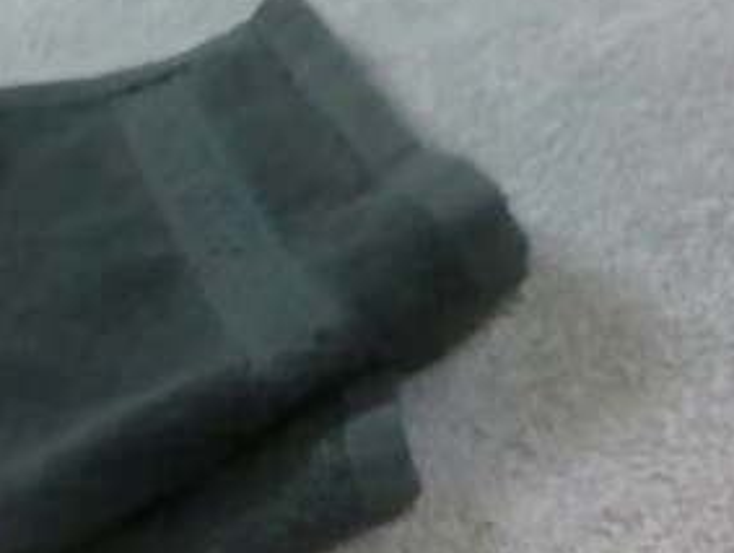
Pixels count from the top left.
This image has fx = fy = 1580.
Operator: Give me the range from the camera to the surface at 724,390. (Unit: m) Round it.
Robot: The surface at 724,390 sits about 0.36 m away.
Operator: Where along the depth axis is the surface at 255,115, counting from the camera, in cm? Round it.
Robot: It's 44 cm away.
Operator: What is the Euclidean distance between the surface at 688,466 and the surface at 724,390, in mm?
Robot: ~22 mm
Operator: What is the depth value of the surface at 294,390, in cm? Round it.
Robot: Maybe 37 cm.
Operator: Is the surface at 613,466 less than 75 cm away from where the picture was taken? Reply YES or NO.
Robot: YES
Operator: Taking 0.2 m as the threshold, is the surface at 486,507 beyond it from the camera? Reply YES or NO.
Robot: YES
